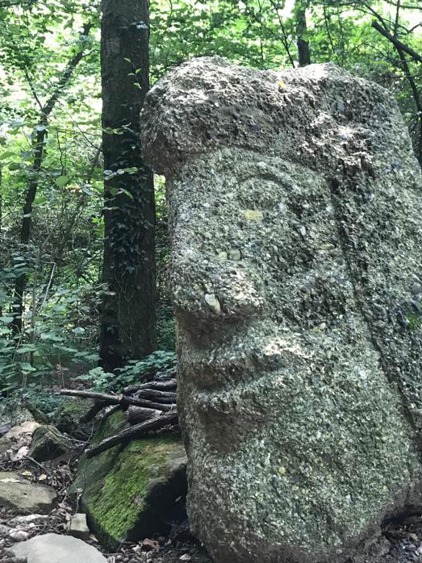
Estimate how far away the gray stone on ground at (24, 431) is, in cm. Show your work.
Edge pixels: (6, 438), (39, 424)
Physical span: about 23.5 cm
Apparent span = sqrt((39 - 6)^2 + (438 - 424)^2) = 36 px
Focal length: about 560 px
Distance = focal length * physical span / apparent span = 560 * 23.5 / 36 = 365.6 cm
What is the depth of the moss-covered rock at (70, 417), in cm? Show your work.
Edge pixels: (54, 408), (90, 408)
Physical span: about 24.5 cm
Apparent span = 90 - 54 = 36 px
Distance = focal length * physical span / apparent span = 560 * 24.5 / 36 = 381.1 cm
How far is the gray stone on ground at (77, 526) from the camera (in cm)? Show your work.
Edge pixels: (78, 512), (79, 538)
Physical span: about 11.5 cm
Apparent span = sqrt((79 - 78)^2 + (538 - 512)^2) = 26 px
Distance = focal length * physical span / apparent span = 560 * 11.5 / 26 = 247.7 cm
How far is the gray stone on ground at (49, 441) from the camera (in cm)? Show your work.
Edge pixels: (29, 447), (70, 447)
Physical span: about 24.4 cm
Apparent span = 70 - 29 = 41 px
Distance = focal length * physical span / apparent span = 560 * 24.4 / 41 = 333.3 cm
